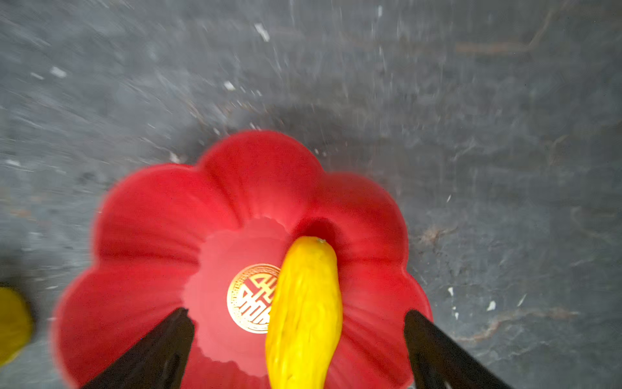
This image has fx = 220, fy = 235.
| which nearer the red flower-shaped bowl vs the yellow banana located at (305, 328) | the yellow banana |
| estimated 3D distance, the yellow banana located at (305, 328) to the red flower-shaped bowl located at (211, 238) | 102mm |
